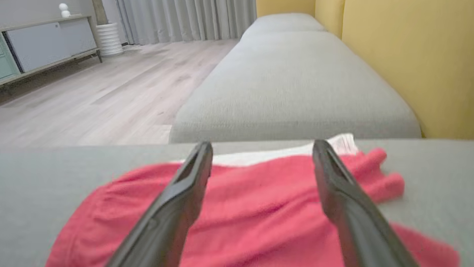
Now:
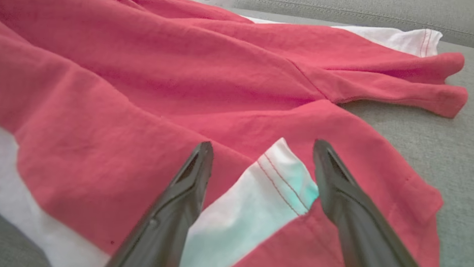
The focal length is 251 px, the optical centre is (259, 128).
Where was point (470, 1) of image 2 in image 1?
[368, 93]
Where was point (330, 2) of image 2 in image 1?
[255, 117]
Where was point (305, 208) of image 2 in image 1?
out of view
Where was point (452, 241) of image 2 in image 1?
out of view
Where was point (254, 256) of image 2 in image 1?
out of view
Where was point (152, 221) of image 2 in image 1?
on the gripper
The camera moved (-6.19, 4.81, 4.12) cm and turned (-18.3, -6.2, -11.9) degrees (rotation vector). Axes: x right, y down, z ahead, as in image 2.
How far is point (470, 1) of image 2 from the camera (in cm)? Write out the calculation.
Same point in image 1: (368, 93)
Lens distortion: too large to triangulate
Depth by eye ≈ 45.9 cm
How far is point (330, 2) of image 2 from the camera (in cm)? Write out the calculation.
Same point in image 1: (255, 117)
Lens distortion: small
With the camera's turn undone = (255, 117) rotated by (18.3, 6.2, 11.9) degrees = (294, 35)
Parallax in x = 294 − 330 = -36 px
Pixels from centre = 294 − 259 = 35 px
Depth = (focal length × move right − pixels from centre × move ahead) / parallax = (251 × (-6.19) − 35 × 4.12) / (-36) = (-1553.69 − 144.2) / (-36) = -1697.89 / (-36) = 47.2 cm
